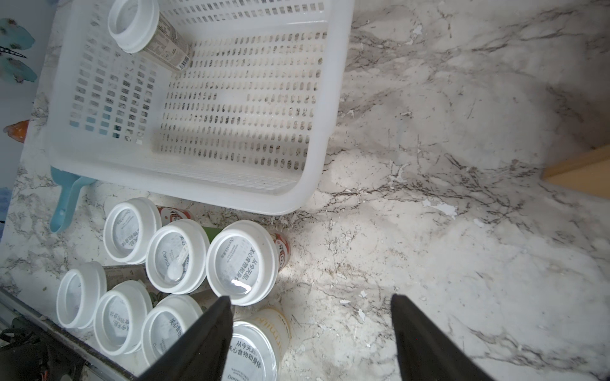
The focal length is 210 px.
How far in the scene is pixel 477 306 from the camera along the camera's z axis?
0.202m

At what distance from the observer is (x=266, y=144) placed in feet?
0.923

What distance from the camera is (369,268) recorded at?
0.233 meters

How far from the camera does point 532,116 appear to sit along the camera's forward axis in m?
0.202

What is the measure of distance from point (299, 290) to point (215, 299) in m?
0.100

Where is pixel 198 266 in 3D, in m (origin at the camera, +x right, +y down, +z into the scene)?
(-0.106, 0.071, 0.210)

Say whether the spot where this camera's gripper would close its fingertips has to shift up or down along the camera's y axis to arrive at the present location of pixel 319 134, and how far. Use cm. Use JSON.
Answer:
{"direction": "up", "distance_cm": 8.8}

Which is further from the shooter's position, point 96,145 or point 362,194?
point 96,145

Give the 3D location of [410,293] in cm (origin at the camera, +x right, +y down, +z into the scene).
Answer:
(10.7, 10.0, 21.9)

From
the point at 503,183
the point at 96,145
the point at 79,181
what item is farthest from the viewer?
the point at 79,181

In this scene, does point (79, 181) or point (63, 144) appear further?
point (79, 181)

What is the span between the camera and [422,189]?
225mm

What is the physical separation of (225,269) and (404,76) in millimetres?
270

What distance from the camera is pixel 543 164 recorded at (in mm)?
197

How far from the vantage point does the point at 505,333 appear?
0.636ft

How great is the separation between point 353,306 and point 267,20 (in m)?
0.351

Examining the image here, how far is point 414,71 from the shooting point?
238 mm

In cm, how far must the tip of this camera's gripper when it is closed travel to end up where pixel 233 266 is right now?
13.2

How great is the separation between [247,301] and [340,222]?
0.122 m

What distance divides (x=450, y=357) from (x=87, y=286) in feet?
1.138

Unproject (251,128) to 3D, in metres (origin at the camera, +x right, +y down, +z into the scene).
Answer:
(-0.075, -0.077, 0.289)

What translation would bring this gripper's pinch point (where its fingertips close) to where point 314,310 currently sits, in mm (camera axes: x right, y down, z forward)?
(9, 80, 151)

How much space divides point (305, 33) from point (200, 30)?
6.67 inches

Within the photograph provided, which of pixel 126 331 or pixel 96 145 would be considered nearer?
pixel 126 331

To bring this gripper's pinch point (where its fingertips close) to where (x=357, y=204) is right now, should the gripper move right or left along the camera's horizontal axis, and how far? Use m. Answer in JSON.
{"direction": "right", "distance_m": 0.057}

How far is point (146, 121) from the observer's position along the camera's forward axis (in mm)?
328

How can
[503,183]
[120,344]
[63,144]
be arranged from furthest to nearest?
[63,144] > [120,344] > [503,183]
